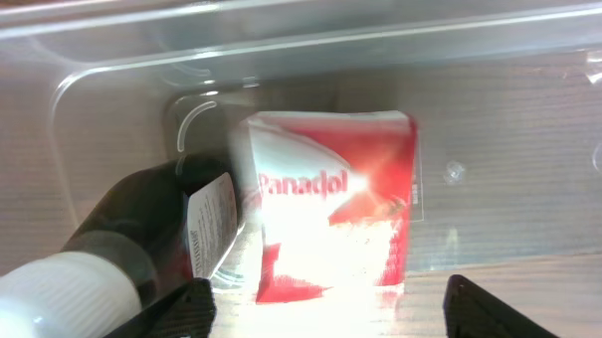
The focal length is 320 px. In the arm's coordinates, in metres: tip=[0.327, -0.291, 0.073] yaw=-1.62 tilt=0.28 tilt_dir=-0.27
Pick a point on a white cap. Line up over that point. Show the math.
White cap: pixel (70, 304)
Where the gripper would land: (313, 247)
Offset right in the image ≈ -0.052 m
Offset up in the image ≈ 0.012 m (measured parallel to the ground, though from here the point appears below the landing spot)
Image right, in the arm's axes = (cos(yaw), sin(yaw)) = (cos(-1.62), sin(-1.62)) = (-0.049, -0.999)
Image up, in the arm's axes = (-sin(yaw), cos(yaw)) = (0.999, -0.049)
Move = offset right × image right + offset up × image up = -0.052 × (-0.049, -0.999) + 0.012 × (0.999, -0.049) = (0.015, 0.051) m
Target = tip + move = (0.327, -0.291) + (0.015, 0.051) = (0.342, -0.240) m
Distance to move = √(0.015² + 0.051²) = 0.053 m
Lined up before moving (within 0.02 m)? 0.053 ≥ 0.02, so no
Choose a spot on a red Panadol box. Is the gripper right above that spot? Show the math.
Red Panadol box: pixel (333, 199)
Where the gripper would land: (313, 247)
Offset right in the image ≈ 0.008 m
Offset up in the image ≈ 0.019 m
Image right, in the arm's axes = (cos(yaw), sin(yaw)) = (cos(-1.62), sin(-1.62)) = (-0.049, -0.999)
Image up, in the arm's axes = (-sin(yaw), cos(yaw)) = (0.999, -0.049)
Move = offset right × image right + offset up × image up = 0.008 × (-0.049, -0.999) + 0.019 × (0.999, -0.049) = (0.019, -0.009) m
Target = tip + move = (0.327, -0.291) + (0.019, -0.009) = (0.346, -0.300) m
Distance to move = √(0.019² + (-0.009)²) = 0.021 m
Lined up (within 0.02 m)? 0.021 ≥ 0.02, so no
